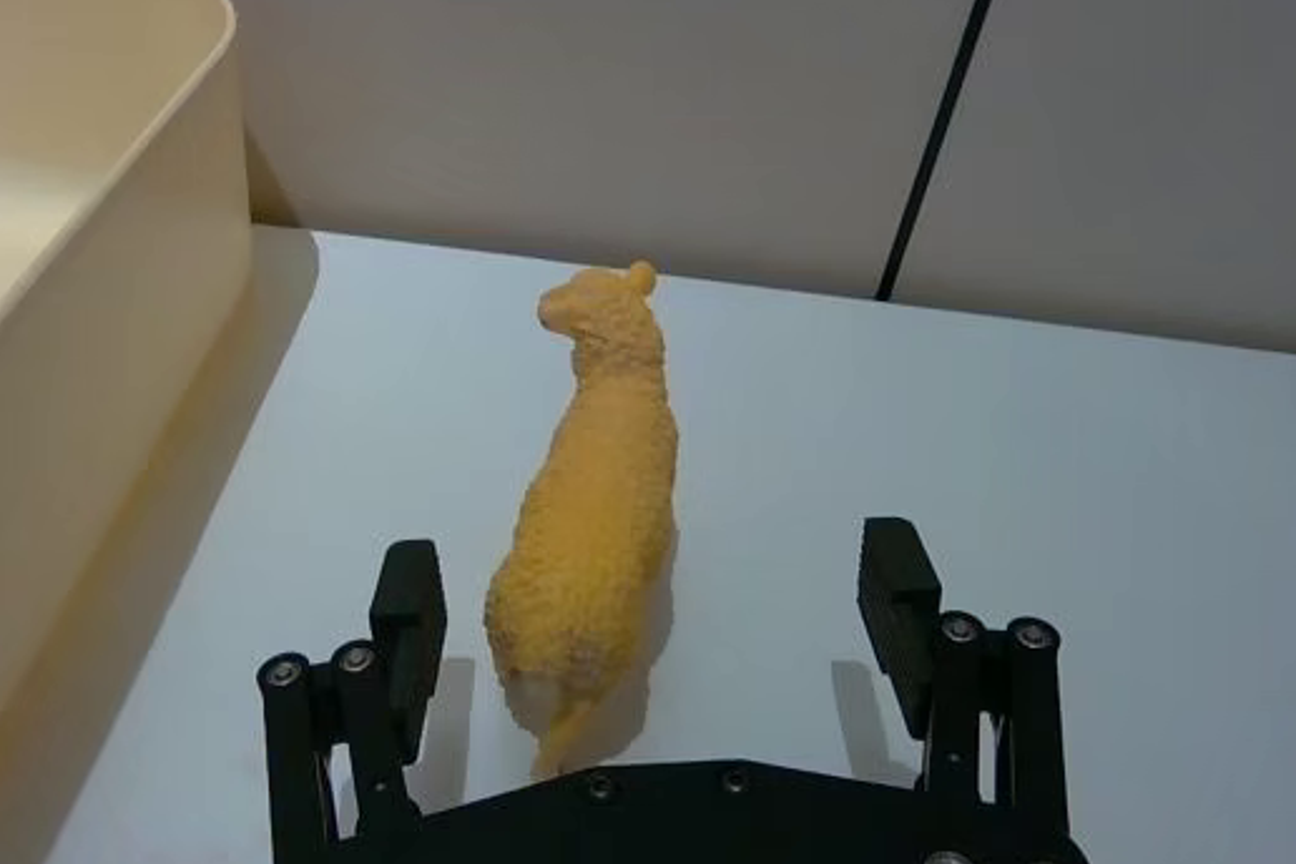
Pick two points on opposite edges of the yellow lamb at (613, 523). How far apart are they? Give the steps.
Actual span ~ 2.8 cm
Edges: (517, 511), (674, 532)
Span in pixels = sqrt((674 - 517)**2 + (532 - 511)**2) = 158 px
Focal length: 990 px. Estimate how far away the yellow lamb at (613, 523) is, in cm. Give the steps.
Distance from the camera = focal length * actual span / span in pixels = 990 * 2.8 / 158 = 17.5 cm
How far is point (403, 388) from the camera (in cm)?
26.1
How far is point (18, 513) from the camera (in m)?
0.168
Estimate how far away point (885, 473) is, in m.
0.259
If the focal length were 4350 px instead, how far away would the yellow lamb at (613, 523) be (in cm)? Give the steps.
Distance from the camera = focal length * actual span / span in pixels = 4350 * 2.8 / 158 = 77.1 cm
